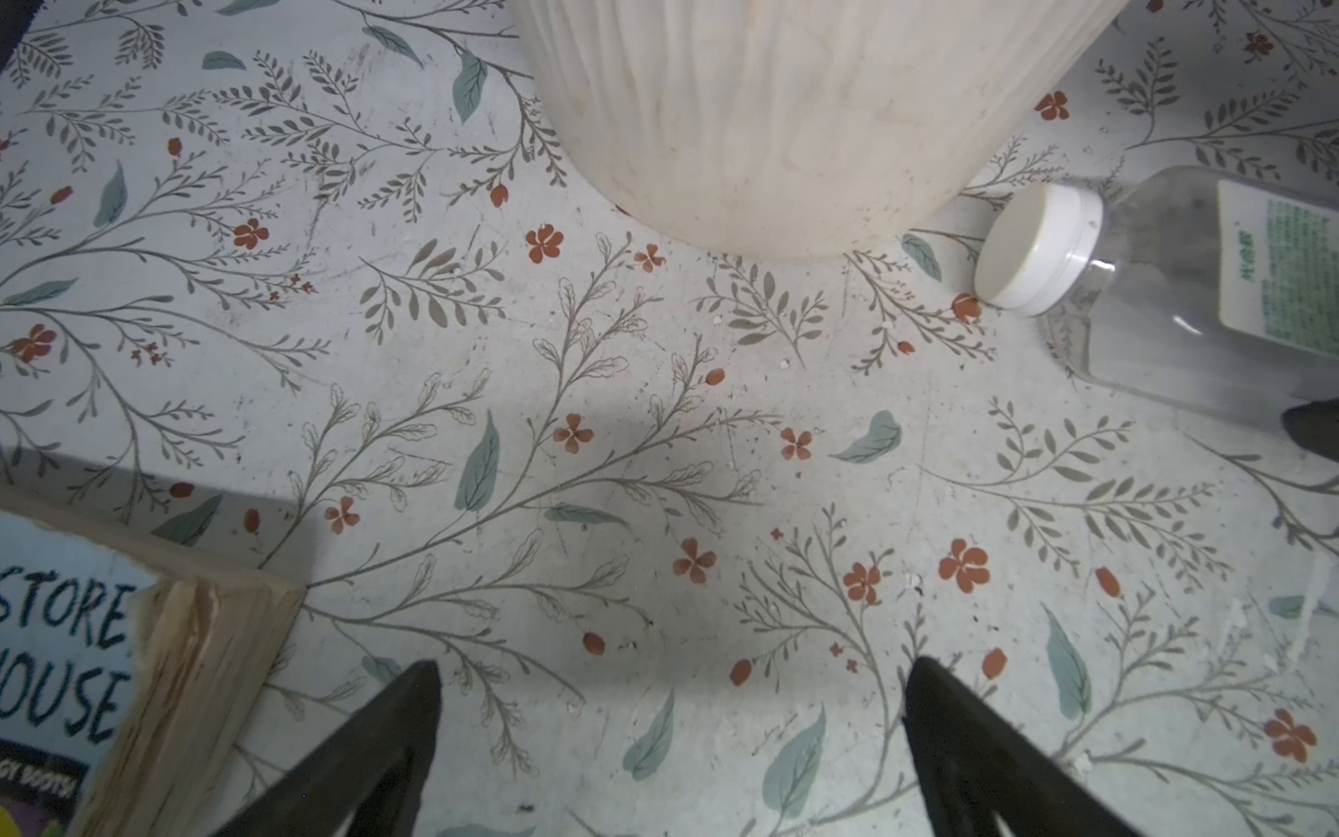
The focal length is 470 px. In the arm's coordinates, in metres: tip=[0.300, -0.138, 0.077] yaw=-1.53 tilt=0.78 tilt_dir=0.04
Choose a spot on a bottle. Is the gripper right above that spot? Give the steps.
Bottle: at (1194, 290)
Spot straight below the gripper: (669, 642)
Offset right in the image ≈ 0.158 m
Offset up in the image ≈ 0.096 m
Image right, in the arm's axes = (cos(yaw), sin(yaw)) = (cos(-1.53), sin(-1.53)) = (0.041, -0.999)
Image up, in the arm's axes = (-sin(yaw), cos(yaw)) = (0.999, 0.041)
Move = offset right × image right + offset up × image up = 0.158 × (0.041, -0.999) + 0.096 × (0.999, 0.041) = (0.102, -0.154) m
Target = tip + move = (0.300, -0.138) + (0.102, -0.154) = (0.402, -0.292) m
Length of the move = √(0.102² + (-0.154)²) = 0.185 m
Lined up (within 0.02 m)? 0.185 ≥ 0.02, so no
